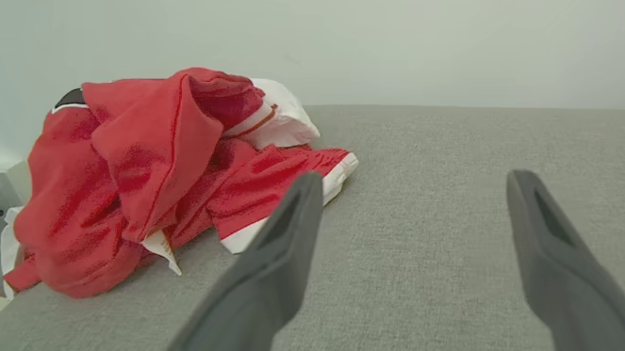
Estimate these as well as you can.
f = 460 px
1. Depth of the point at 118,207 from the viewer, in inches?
about 12.8 in
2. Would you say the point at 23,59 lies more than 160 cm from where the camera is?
nope
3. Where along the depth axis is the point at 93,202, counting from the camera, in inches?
about 12.4 in
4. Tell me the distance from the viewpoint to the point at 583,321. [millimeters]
about 64 mm
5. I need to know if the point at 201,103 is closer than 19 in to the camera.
yep
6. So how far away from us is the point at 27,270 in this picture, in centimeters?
about 37.5 cm
